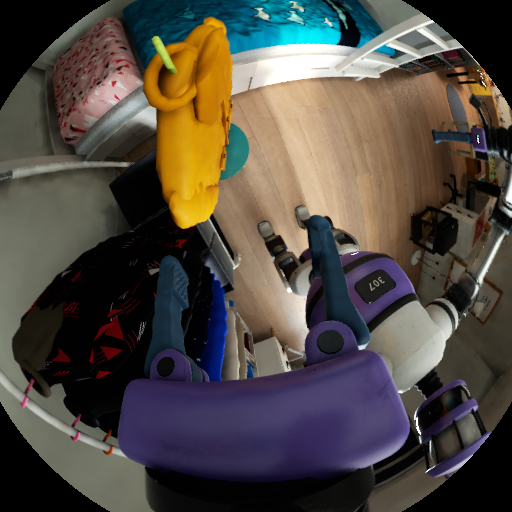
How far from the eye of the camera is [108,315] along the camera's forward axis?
22.8cm

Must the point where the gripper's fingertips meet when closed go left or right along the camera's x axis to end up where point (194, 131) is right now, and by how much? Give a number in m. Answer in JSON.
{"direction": "left", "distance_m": 0.072}

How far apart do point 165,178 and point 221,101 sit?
0.569ft

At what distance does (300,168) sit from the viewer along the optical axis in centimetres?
125.7

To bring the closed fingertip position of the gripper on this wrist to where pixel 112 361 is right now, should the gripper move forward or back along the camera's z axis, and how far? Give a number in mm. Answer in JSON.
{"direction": "forward", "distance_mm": 32}

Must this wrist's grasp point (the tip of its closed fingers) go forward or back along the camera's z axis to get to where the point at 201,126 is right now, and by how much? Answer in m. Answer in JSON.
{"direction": "forward", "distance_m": 0.065}

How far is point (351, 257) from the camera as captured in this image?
1.747 feet

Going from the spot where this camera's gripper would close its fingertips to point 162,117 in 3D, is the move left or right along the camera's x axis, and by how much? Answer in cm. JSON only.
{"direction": "left", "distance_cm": 10.5}

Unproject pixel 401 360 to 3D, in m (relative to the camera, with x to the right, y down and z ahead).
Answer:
(0.318, 0.228, 0.247)

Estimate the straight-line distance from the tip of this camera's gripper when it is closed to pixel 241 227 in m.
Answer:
1.296

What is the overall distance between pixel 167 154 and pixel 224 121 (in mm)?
281

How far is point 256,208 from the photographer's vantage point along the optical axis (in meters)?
1.357

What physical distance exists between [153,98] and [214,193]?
1.178ft

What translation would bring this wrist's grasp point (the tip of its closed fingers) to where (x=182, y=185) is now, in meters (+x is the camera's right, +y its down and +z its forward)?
(-0.097, -0.099, 0.097)

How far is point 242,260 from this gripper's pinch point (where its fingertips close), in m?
1.405

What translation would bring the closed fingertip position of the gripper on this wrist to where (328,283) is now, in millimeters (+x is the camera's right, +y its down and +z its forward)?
(44, 17, -60)

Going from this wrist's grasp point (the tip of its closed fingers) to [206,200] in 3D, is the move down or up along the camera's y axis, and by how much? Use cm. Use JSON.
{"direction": "up", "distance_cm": 11.9}

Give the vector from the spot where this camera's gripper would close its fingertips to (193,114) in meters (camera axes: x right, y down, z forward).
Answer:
(-0.069, -0.176, 0.031)

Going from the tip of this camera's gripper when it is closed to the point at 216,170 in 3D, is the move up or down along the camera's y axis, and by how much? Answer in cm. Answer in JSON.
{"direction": "up", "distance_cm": 23.9}

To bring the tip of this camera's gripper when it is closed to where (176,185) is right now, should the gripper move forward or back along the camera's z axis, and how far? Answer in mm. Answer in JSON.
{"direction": "forward", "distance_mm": 93}
